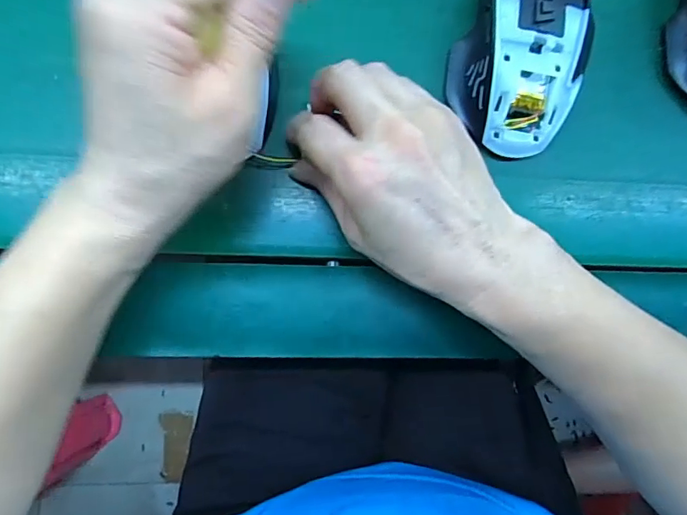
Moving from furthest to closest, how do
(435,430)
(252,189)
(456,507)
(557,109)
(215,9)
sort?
(435,430), (456,507), (252,189), (557,109), (215,9)

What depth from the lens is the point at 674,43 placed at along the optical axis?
28.9cm

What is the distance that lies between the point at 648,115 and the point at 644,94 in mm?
13

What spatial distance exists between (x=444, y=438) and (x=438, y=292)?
244 millimetres

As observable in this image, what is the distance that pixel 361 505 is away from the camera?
354 millimetres

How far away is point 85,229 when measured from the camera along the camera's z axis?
0.188 m

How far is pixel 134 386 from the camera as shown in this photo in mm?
1004

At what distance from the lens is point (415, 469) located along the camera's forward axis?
1.298ft

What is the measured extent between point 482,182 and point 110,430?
3.364ft

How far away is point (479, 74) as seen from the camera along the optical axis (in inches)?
10.47

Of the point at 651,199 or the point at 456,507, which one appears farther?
the point at 456,507

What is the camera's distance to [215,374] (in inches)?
17.43

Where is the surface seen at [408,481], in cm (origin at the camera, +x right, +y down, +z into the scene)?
(5.0, 17.2, 37.4)

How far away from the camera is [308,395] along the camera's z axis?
17.43 inches

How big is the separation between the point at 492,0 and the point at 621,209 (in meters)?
0.142

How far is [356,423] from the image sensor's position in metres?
0.433

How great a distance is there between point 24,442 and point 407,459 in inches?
11.67

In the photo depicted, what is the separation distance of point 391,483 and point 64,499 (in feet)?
3.032

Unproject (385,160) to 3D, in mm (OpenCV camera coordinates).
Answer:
(17, -39, 198)

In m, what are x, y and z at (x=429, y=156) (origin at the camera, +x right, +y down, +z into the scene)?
(0.036, -0.041, 0.202)

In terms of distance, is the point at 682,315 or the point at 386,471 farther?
the point at 386,471

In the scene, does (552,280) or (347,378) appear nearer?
(552,280)

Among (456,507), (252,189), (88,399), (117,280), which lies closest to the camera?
(117,280)
